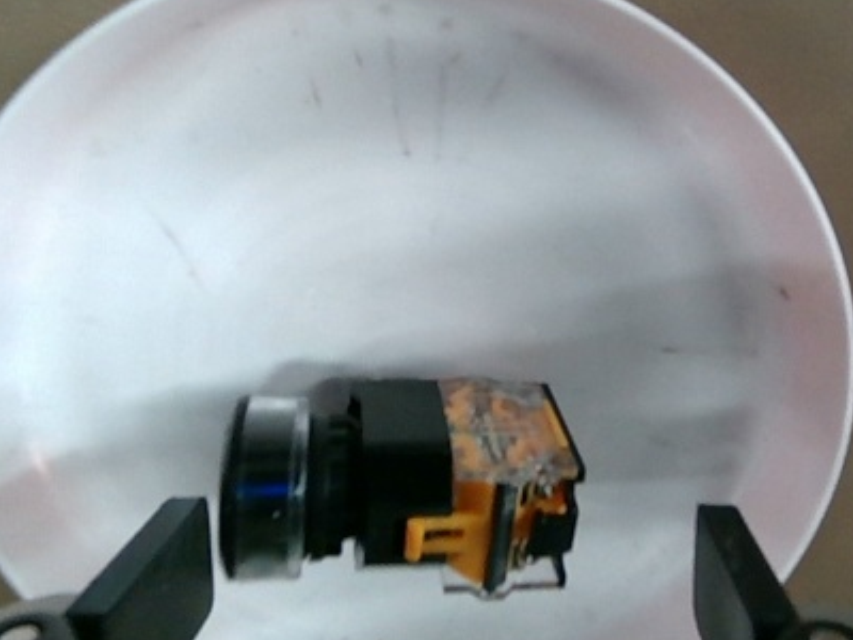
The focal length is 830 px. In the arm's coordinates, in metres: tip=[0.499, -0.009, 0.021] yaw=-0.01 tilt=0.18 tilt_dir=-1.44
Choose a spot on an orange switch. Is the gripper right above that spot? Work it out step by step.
Orange switch: pixel (404, 481)
Spot straight below the gripper: (460, 524)
Gap right in the picture ≈ -0.010 m
Gap up in the picture ≈ 0.016 m
Picture right, in the arm's axes = (cos(yaw), sin(yaw)) = (cos(-0.01), sin(-0.01)) = (1.000, -0.010)
Picture up, in the arm's axes = (-sin(yaw), cos(yaw)) = (0.010, 1.000)
Move = gap right × picture right + gap up × picture up = -0.010 × (1.000, -0.010) + 0.016 × (0.010, 1.000) = (-0.010, 0.016) m
New position = tip + move = (0.499, -0.009) + (-0.010, 0.016) = (0.489, 0.007) m
Length of the move = √((-0.010)² + 0.016²) = 0.019 m
Lined up (within 0.02 m)? 0.019 < 0.02, so yes
